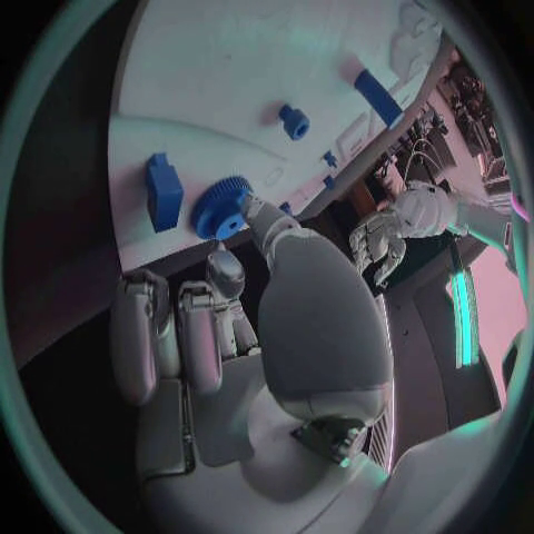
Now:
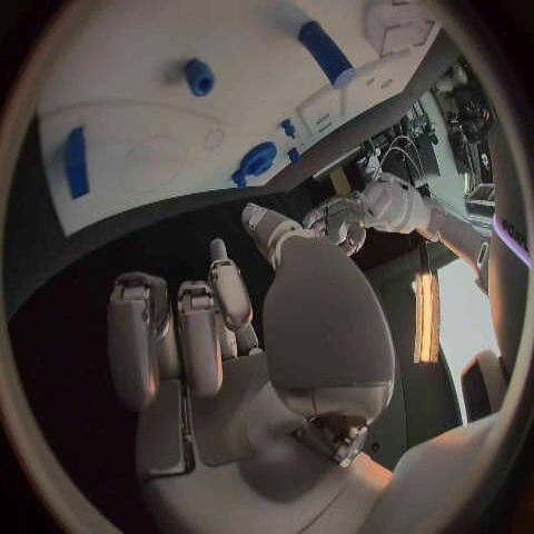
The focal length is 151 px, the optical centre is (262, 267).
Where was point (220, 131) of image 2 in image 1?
[280, 168]
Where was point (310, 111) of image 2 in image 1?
[348, 140]
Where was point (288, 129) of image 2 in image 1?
[330, 160]
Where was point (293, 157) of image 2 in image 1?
[328, 183]
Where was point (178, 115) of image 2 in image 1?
[254, 153]
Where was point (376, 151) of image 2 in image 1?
[392, 159]
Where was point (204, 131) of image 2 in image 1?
[268, 169]
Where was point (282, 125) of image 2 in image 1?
[324, 157]
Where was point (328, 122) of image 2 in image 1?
[359, 146]
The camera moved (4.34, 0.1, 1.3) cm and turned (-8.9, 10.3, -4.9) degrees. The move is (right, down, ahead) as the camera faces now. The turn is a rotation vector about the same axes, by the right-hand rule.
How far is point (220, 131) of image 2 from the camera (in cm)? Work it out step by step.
In image 1: (280, 168)
Lens distortion: too large to triangulate
Estimated depth ≈ 12.3 cm
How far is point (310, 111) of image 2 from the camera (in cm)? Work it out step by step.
In image 1: (348, 140)
Lens distortion: too large to triangulate
Estimated depth ≈ 14.9 cm
